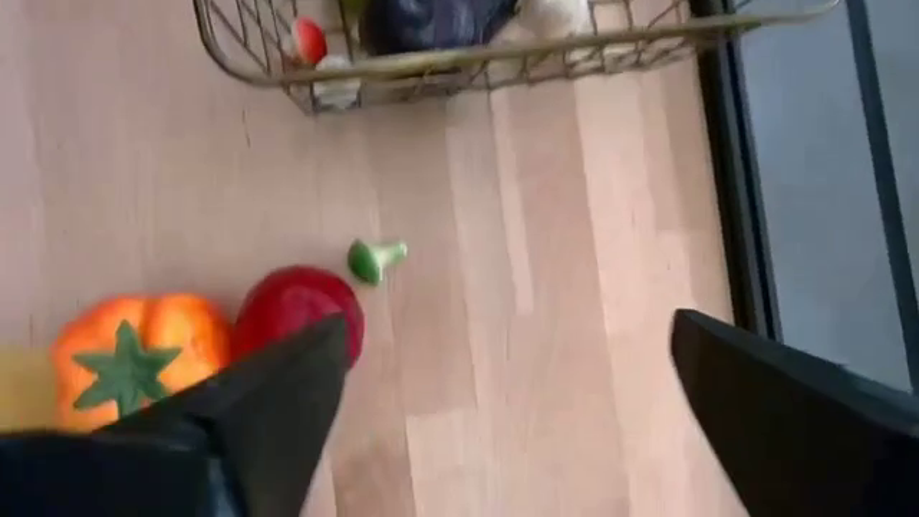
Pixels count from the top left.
fingers to the red tomato at x=302, y=293 how far
In m, please. Format: JSON
=> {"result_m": 0.159}
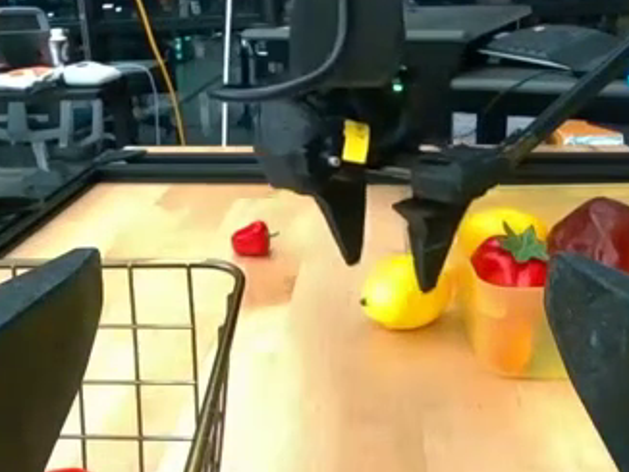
fingers to the lemon at x=404, y=307 how far
In m, please. Format: JSON
=> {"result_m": 0.350}
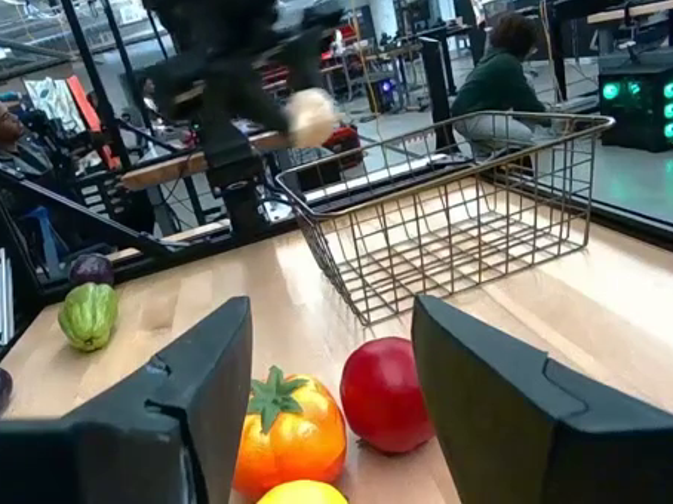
fingers to the red fruit how far
In m, please. Format: JSON
=> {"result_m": 0.201}
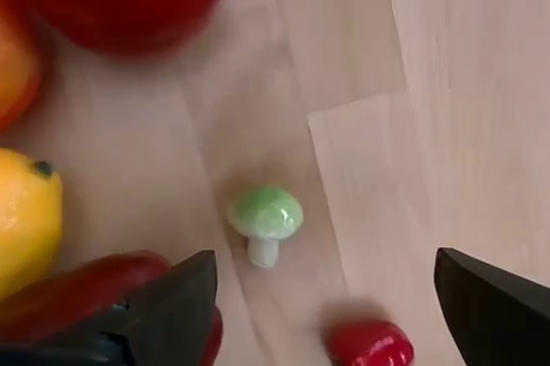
fingers to the small red chili pepper at x=369, y=345 how far
In m, please. Format: JSON
=> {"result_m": 0.076}
